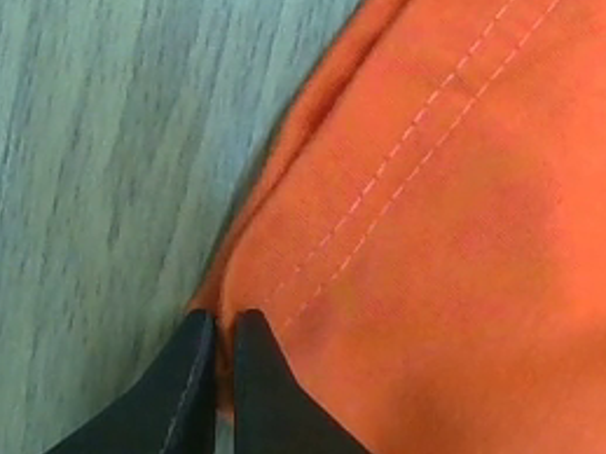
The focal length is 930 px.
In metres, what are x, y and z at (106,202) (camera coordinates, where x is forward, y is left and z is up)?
(0.142, 0.030, 0.004)

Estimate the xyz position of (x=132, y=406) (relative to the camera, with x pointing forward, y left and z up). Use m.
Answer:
(0.102, 0.019, -0.020)

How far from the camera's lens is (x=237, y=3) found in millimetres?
140

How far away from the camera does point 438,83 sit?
14.7cm

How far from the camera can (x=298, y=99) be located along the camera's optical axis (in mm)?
145

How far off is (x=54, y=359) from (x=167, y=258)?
0.024m

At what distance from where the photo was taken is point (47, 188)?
0.139 meters

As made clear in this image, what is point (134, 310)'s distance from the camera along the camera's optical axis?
0.147 m

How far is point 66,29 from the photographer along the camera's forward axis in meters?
0.135

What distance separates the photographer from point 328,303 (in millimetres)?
150

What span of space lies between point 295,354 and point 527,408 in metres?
0.042

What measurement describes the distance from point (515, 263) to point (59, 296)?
2.92 inches

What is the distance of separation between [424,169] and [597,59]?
3.4 cm

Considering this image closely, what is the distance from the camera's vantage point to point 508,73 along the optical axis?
0.489 feet

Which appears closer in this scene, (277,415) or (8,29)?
(277,415)

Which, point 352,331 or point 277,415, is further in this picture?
point 352,331

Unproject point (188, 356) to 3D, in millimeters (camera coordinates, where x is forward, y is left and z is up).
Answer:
(120, 15, -17)

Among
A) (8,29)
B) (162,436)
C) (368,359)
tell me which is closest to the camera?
(162,436)

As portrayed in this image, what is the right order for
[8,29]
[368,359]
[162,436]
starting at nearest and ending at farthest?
1. [162,436]
2. [8,29]
3. [368,359]

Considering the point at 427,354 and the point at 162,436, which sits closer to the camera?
the point at 162,436

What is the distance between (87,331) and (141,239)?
1.7cm

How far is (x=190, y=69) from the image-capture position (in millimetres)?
140
